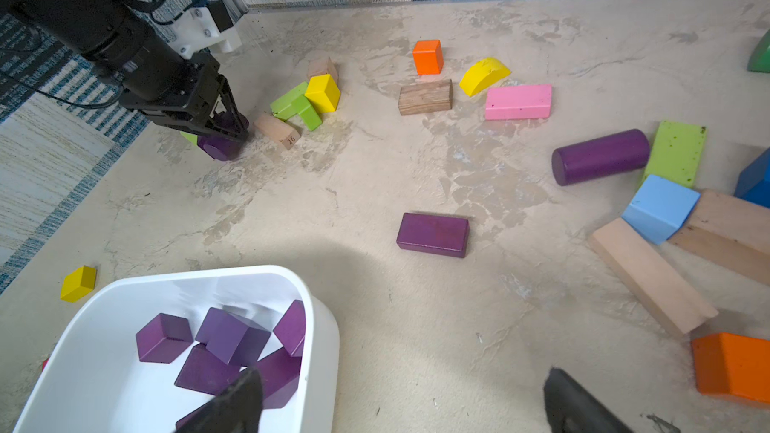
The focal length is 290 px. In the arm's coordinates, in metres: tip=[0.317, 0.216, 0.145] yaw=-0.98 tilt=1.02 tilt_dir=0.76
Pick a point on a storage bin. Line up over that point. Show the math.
Storage bin: pixel (325, 328)
Spot straight below the gripper: (456, 402)
Offset right in the picture ≈ -0.083 m
Offset up in the picture ≈ 0.043 m
Picture right, in the arm's axes = (cos(yaw), sin(yaw)) = (cos(-0.98), sin(-0.98)) = (0.557, -0.830)
Picture up, in the arm's axes = (-sin(yaw), cos(yaw)) = (0.830, 0.557)
Move = offset right × picture right + offset up × picture up = -0.083 × (0.557, -0.830) + 0.043 × (0.830, 0.557) = (-0.011, 0.093) m
New position = tip + move = (0.317, 0.216) + (-0.011, 0.093) = (0.306, 0.309) m
Length of the move = √((-0.011)² + 0.093²) = 0.094 m
Lined up already (within 0.02 m)? 0.094 ≥ 0.02, so no
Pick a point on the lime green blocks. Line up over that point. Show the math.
Lime green blocks: pixel (294, 104)
Spot straight below the gripper: (456, 402)
Offset right in the picture ≈ -0.170 m
Offset up in the picture ≈ 0.302 m
Picture right, in the arm's axes = (cos(yaw), sin(yaw)) = (cos(-0.98), sin(-0.98)) = (0.557, -0.830)
Picture up, in the arm's axes = (-sin(yaw), cos(yaw)) = (0.830, 0.557)
Move = offset right × picture right + offset up × picture up = -0.170 × (0.557, -0.830) + 0.302 × (0.830, 0.557) = (0.156, 0.309) m
New position = tip + move = (0.317, 0.216) + (0.156, 0.309) = (0.473, 0.525) m
Length of the move = √(0.156² + 0.309²) = 0.346 m
Lined up already (within 0.02 m)? 0.346 ≥ 0.02, so no
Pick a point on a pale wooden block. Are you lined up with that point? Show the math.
Pale wooden block: pixel (276, 131)
Spot straight below the gripper: (456, 402)
Offset right in the picture ≈ -0.204 m
Offset up in the picture ≈ 0.285 m
Picture right, in the arm's axes = (cos(yaw), sin(yaw)) = (cos(-0.98), sin(-0.98)) = (0.557, -0.830)
Picture up, in the arm's axes = (-sin(yaw), cos(yaw)) = (0.830, 0.557)
Move = offset right × picture right + offset up × picture up = -0.204 × (0.557, -0.830) + 0.285 × (0.830, 0.557) = (0.123, 0.328) m
New position = tip + move = (0.317, 0.216) + (0.123, 0.328) = (0.440, 0.544) m
Length of the move = √(0.123² + 0.328²) = 0.350 m
Lined up (within 0.02 m)? 0.350 ≥ 0.02, so no
